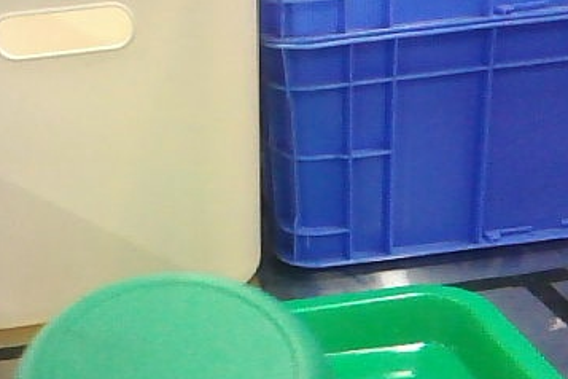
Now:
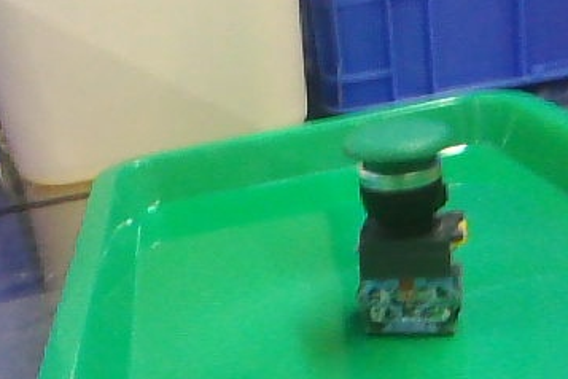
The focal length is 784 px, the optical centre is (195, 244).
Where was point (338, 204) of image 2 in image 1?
out of view
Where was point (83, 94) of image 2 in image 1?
[25, 245]
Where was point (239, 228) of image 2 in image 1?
out of view
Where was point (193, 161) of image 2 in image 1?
hidden
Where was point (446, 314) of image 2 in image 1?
out of view
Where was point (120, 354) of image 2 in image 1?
out of view
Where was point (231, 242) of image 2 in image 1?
out of view
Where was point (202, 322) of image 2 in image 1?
out of view
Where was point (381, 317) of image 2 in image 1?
out of view
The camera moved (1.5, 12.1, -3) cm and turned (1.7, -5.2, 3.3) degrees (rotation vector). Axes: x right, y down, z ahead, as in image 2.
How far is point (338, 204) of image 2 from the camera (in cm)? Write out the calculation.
Match in image 1: out of view, so can't triangulate
Depth by eye ~ 43.1 cm
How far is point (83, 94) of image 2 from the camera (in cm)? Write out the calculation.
Match in image 1: (25, 245)
Lens distortion: small
Without the rotation = (25, 245) rotated by (-1.7, 5.2, -3.3) degrees = (99, 276)
Parallax in y = 276 - 94 = 182 px
Pixels from centre = 276 - 244 = 32 px
Depth = (focal length * move down - pixels from centre * move ahead) / parallax = (784 * 12.1 - 32 * (-3)) / 182 = (9486.4 - (-96)) / 182 = 9582.4 / 182 = 52.7 cm
